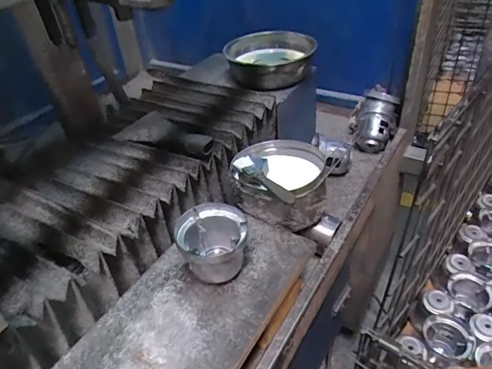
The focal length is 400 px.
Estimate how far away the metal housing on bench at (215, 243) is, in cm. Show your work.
Edges: (211, 202), (211, 284)
Physical span ~ 10.9 cm
Span in the image = 284 - 202 = 82 px
Distance = focal length * physical span / span in the image = 400 * 10.9 / 82 = 53.2 cm
